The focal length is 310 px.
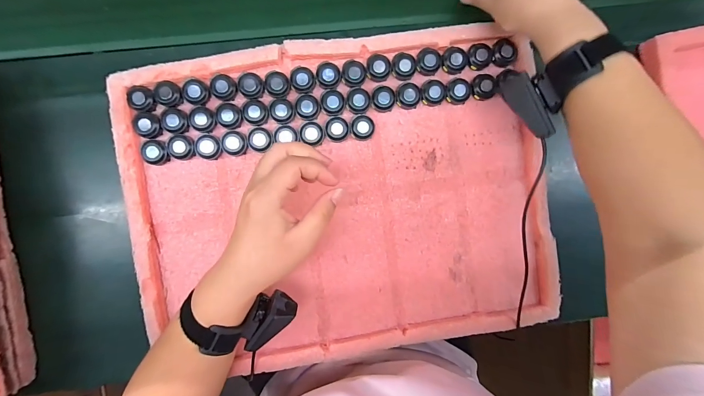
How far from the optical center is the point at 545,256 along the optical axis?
1.259 feet

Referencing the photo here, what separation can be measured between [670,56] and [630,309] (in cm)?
35.0

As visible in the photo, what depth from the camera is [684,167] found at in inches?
8.84

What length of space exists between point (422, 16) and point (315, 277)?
0.351m

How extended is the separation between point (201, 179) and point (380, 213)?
22.1cm

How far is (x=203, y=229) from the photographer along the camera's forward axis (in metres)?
0.368

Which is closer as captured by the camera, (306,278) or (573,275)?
(306,278)

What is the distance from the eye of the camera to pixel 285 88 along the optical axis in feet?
1.173

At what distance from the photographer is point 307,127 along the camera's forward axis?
0.361 meters

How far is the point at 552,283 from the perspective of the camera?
386mm

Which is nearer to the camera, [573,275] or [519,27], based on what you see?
[519,27]

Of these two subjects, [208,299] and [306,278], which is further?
[306,278]

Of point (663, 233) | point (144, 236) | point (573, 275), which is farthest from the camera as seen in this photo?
point (573, 275)

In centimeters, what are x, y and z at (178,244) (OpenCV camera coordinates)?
(-20.9, 5.7, 36.8)

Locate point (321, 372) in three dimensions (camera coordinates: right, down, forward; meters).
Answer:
(-0.041, 0.235, 0.411)

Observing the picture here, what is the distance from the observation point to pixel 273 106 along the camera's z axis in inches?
14.04

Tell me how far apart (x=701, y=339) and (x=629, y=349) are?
0.045 metres

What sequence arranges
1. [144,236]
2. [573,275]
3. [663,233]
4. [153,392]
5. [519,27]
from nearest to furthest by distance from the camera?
[663,233] → [153,392] → [519,27] → [144,236] → [573,275]

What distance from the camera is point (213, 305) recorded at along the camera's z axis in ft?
0.841

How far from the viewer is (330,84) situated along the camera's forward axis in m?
0.359

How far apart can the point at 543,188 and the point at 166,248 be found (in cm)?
46.7

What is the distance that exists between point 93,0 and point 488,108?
1.718 ft

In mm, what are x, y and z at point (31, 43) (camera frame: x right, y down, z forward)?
(-400, -192, 381)
